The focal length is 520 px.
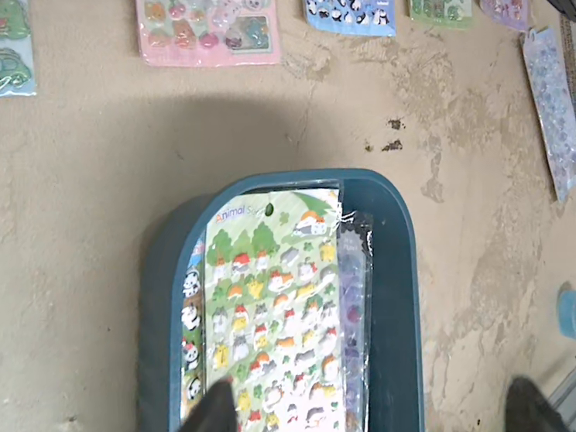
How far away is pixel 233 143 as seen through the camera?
32.8 cm

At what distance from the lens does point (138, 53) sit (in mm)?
290

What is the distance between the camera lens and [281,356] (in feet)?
1.098

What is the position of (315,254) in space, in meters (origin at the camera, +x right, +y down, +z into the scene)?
(0.019, 0.020, 0.343)

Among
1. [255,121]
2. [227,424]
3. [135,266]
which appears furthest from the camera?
[255,121]

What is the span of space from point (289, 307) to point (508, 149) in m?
0.314

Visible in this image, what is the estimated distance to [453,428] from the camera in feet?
1.548

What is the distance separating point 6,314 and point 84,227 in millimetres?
45

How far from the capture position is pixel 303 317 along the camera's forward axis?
342mm

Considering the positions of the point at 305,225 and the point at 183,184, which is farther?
the point at 305,225

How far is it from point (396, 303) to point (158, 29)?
21.5 cm

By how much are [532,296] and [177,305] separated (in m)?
0.436

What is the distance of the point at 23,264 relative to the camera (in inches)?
10.55

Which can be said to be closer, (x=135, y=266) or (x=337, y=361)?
(x=135, y=266)

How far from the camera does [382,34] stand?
15.45 inches

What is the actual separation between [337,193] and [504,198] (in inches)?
10.18

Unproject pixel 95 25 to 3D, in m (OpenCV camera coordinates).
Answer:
(-0.098, -0.094, 0.276)

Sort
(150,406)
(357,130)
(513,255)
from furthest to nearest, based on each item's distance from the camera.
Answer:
(513,255) > (357,130) > (150,406)

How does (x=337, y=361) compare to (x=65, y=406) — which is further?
(x=337, y=361)

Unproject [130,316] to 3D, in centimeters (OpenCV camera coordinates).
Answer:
(-7.7, 4.4, 29.9)

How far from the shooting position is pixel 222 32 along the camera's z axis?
1.031ft

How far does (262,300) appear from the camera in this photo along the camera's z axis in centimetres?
32.5

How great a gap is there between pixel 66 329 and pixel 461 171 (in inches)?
13.19
